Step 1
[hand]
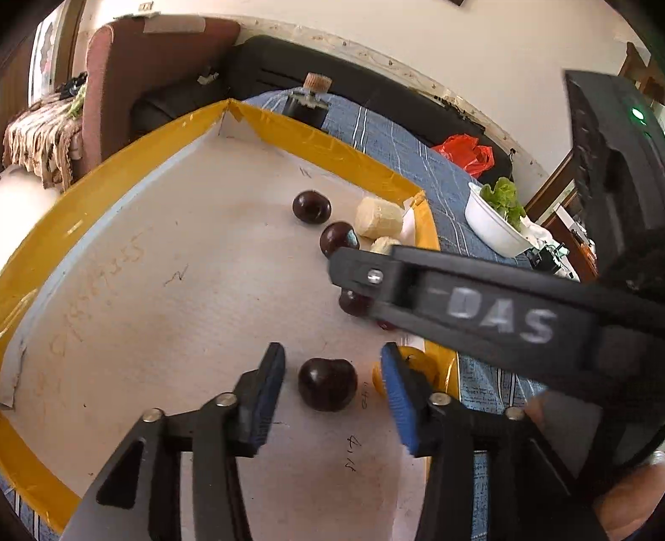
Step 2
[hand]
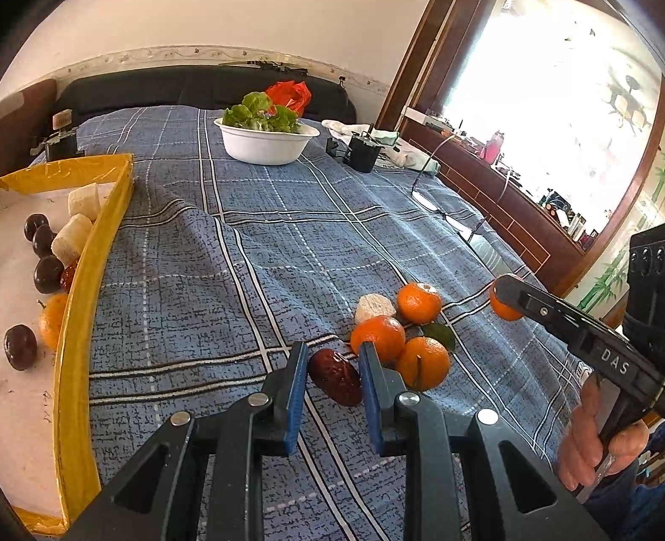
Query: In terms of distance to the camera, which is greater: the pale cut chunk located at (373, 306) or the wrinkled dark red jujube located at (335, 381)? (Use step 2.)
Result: pale cut chunk
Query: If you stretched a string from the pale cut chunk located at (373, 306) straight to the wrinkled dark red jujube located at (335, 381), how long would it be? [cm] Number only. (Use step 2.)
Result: 8.1
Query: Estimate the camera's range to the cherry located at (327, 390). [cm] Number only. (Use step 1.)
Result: 10.8
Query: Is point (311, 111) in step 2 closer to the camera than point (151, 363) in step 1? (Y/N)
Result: N
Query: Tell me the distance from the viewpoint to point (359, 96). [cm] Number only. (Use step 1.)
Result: 117.0
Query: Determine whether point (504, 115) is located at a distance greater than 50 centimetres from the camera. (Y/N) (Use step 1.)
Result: Y
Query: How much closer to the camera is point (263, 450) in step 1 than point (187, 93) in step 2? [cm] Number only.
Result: 87.4
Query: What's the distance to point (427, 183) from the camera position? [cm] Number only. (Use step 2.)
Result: 49.8
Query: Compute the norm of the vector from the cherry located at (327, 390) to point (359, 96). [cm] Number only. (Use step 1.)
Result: 146.0
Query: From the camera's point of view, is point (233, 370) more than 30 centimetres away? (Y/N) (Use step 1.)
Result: N
